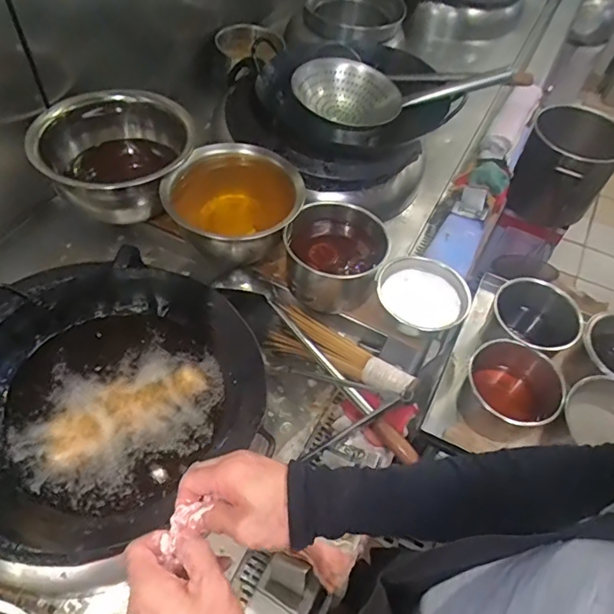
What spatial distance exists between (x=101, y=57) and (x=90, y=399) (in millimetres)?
793

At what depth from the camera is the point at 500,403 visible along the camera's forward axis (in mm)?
899

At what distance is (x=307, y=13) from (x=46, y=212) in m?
1.007

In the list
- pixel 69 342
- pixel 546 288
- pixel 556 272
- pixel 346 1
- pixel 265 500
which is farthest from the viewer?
pixel 556 272

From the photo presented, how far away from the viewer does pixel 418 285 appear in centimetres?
92.8

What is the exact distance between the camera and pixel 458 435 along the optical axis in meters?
0.851

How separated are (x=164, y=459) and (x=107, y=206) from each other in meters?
0.535

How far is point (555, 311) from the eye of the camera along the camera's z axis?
3.101 ft

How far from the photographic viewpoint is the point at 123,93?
3.339 ft

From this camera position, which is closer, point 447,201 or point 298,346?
point 298,346

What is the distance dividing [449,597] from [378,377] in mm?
471

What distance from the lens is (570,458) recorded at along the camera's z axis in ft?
1.432

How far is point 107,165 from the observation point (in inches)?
44.81

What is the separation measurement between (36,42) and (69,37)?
0.068 metres

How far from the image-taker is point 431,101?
1141 mm

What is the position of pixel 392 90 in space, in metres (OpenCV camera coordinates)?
(0.203, -0.519, 1.197)

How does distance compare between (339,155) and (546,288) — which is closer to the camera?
(546,288)

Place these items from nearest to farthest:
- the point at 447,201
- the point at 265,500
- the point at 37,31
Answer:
the point at 265,500 → the point at 37,31 → the point at 447,201

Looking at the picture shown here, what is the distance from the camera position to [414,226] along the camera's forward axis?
1293 millimetres

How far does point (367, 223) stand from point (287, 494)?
0.635 metres

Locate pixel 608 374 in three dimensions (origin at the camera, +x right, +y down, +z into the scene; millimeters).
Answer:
(495, 111, 821)

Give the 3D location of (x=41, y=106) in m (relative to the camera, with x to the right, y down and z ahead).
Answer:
(-0.533, -0.403, 1.003)

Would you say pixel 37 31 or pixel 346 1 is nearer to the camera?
pixel 37 31
